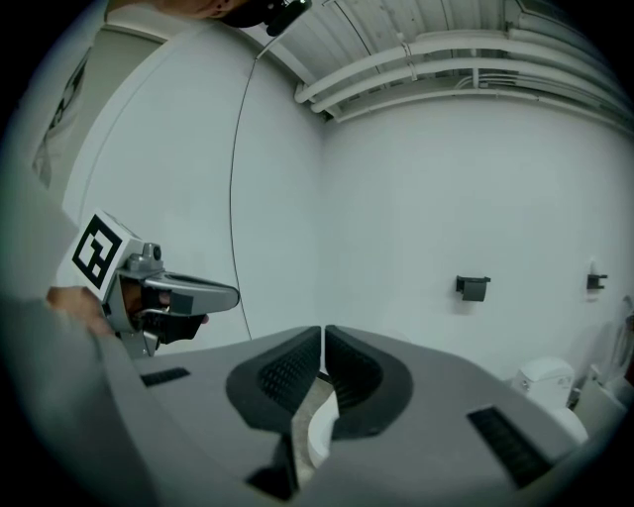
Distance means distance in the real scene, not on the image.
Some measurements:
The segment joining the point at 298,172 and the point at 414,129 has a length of 97.3 centimetres.
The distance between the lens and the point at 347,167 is 116.8 centimetres.
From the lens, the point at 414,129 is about 84.7 centimetres away.
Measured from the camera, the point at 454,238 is 72.0 centimetres away.
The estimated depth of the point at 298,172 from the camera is 107.0 centimetres.
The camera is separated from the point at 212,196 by 59.6 centimetres.
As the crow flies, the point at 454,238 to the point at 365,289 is 66.7 centimetres.
